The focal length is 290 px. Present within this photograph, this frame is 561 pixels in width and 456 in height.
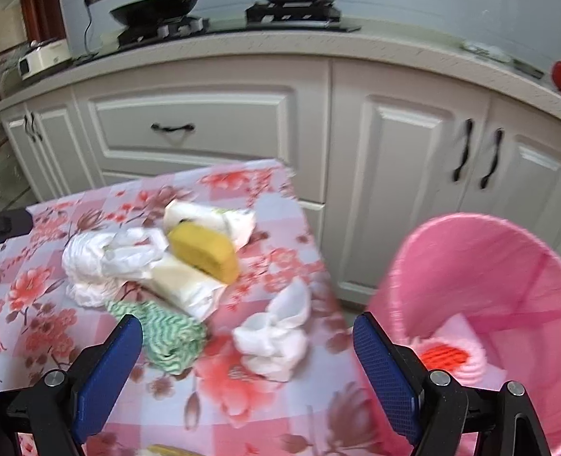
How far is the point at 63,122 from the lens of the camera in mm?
753

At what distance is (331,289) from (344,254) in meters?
0.471

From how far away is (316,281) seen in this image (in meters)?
0.283

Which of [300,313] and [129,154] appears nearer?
[300,313]

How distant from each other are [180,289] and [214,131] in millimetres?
470

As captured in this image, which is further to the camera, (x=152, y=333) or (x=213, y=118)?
(x=213, y=118)

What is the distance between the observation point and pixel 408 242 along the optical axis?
8.65 inches

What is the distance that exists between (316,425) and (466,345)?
0.162m

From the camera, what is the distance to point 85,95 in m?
0.649

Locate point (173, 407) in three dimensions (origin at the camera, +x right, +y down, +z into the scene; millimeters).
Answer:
(-79, 138, 185)

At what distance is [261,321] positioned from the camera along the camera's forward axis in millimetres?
203

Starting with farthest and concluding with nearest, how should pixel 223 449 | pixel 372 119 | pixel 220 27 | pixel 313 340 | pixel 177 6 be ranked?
pixel 177 6
pixel 220 27
pixel 372 119
pixel 313 340
pixel 223 449

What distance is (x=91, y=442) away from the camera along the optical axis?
0.492 ft

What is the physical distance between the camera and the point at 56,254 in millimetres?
311

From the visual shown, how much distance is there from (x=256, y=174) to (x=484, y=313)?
0.373 m

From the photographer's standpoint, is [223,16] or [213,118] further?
[223,16]

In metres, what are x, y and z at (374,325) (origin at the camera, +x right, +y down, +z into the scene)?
(0.036, 0.036, 0.103)

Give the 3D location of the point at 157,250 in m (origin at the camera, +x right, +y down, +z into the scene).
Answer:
(-0.093, 0.017, 0.210)

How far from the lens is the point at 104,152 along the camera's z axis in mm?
784

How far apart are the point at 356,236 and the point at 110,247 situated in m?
0.569

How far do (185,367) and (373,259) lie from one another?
591mm

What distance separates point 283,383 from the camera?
0.673 feet

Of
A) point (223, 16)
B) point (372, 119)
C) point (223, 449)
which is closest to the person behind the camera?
point (223, 449)
